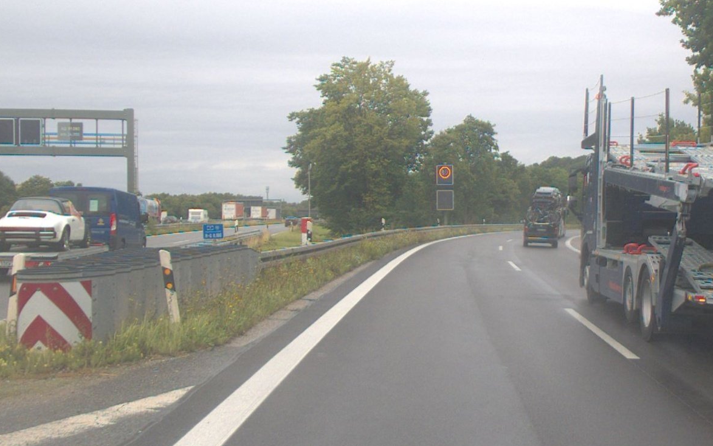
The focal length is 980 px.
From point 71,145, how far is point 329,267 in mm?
53394

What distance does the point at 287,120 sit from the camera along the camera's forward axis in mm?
53309

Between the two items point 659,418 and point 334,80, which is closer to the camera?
point 659,418

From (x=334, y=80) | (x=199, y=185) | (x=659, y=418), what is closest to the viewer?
(x=659, y=418)

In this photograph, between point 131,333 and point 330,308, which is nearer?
point 131,333

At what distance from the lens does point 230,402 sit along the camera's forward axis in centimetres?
807

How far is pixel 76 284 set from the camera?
33.2 feet

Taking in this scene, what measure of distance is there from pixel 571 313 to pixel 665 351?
4.91 metres

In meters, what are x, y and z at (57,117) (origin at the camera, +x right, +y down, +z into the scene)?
(-21.43, -7.26, 72.47)

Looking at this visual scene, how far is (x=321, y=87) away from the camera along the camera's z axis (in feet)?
175

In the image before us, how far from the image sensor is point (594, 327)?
14.1m

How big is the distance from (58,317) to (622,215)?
9.75 m

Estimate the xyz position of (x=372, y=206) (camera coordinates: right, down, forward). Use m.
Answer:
(0.86, -0.82, 52.32)

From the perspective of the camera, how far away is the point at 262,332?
502 inches

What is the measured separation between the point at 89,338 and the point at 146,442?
370 centimetres

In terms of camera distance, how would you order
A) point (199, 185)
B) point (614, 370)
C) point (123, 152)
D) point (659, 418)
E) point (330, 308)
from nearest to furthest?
point (659, 418), point (614, 370), point (330, 308), point (199, 185), point (123, 152)

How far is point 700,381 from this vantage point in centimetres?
959

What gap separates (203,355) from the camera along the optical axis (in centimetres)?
1070

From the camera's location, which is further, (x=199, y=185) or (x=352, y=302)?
(x=199, y=185)

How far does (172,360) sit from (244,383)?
1.65m

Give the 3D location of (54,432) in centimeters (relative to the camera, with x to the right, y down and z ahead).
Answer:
(-213, 141, 714)

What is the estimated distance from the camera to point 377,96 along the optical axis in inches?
1973

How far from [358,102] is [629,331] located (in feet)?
130
